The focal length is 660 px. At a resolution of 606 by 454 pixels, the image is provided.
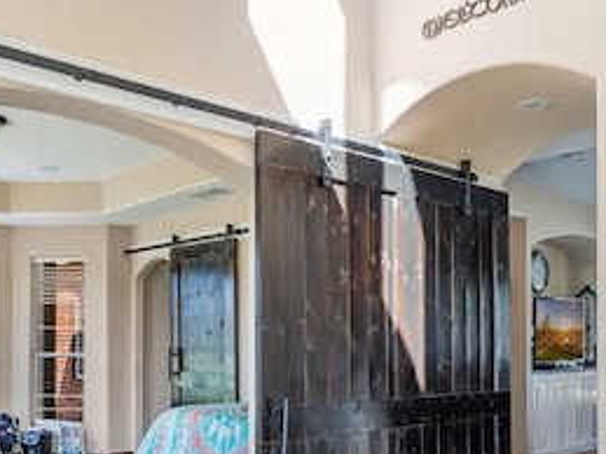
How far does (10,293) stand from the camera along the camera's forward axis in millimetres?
7256

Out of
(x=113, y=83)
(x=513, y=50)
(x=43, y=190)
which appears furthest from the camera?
(x=43, y=190)

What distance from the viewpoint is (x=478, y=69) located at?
3.61 m

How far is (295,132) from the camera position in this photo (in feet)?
11.3

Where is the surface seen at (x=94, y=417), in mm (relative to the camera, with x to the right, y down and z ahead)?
(-2371, 2156, 6993)

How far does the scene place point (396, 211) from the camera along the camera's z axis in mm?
3801

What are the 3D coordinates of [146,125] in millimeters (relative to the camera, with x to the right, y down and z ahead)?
(-712, -439, 2967)

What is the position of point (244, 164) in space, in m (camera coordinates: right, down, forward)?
(-0.31, -0.29, 3.33)

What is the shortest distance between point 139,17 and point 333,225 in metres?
1.34

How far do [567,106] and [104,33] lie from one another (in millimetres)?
2621

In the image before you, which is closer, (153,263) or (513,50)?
(513,50)

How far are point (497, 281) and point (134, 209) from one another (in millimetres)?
3794

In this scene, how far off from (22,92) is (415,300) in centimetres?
232

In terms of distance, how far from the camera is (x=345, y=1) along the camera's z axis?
13.2ft

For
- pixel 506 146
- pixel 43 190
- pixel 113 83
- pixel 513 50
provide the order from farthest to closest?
1. pixel 43 190
2. pixel 506 146
3. pixel 513 50
4. pixel 113 83

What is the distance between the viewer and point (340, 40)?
3.94 m

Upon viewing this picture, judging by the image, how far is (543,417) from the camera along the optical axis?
7286mm

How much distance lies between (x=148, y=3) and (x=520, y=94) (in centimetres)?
206

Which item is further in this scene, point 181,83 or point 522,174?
point 522,174

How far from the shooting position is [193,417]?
4667 millimetres

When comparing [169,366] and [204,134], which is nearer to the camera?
[204,134]

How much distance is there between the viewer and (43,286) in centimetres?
736

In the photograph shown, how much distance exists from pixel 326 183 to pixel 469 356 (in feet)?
4.87
